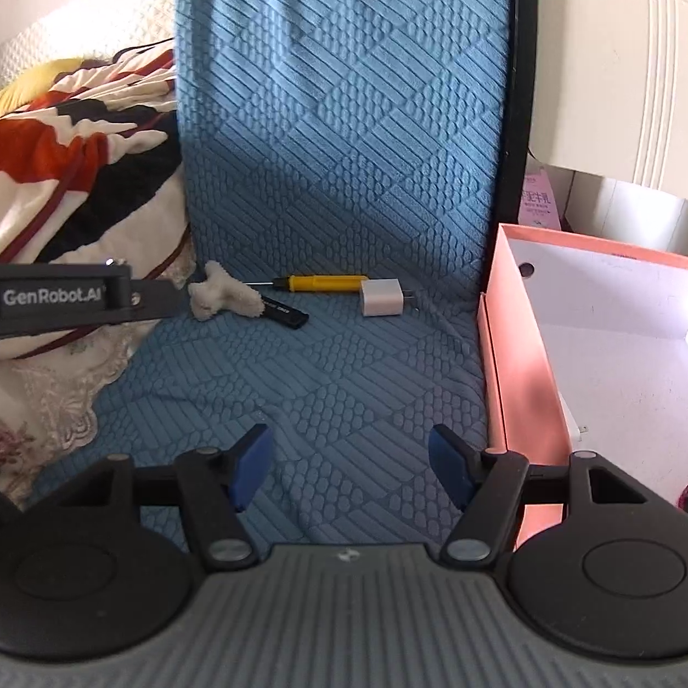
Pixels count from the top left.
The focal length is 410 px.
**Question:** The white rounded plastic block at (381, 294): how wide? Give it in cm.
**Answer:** 4.6 centimetres

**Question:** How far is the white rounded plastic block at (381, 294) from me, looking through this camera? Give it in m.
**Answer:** 0.433 metres

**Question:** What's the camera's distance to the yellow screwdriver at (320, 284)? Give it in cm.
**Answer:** 47.1 centimetres

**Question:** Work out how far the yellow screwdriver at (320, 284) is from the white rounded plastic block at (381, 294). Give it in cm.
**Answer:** 7.9 centimetres

